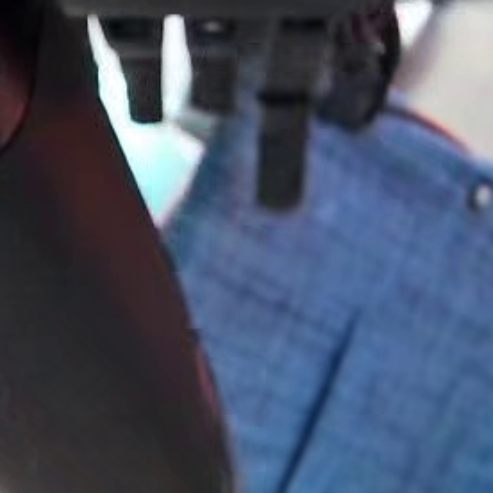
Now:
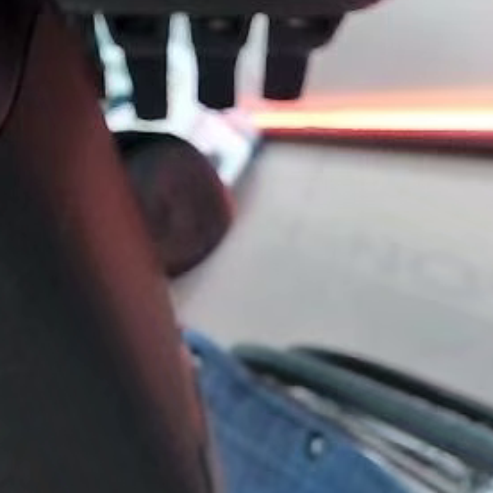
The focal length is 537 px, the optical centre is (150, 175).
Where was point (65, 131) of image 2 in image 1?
on the gripper
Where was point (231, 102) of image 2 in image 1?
on the gripper
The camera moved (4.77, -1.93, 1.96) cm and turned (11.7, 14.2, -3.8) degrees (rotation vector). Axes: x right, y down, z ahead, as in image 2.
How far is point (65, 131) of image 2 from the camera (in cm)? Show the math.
In image 1: it moves with the camera, so can't triangulate
Estimated depth ≈ 7.1 cm
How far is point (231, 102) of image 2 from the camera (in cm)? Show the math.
In image 1: it moves with the camera, so can't triangulate
Estimated depth ≈ 13.6 cm
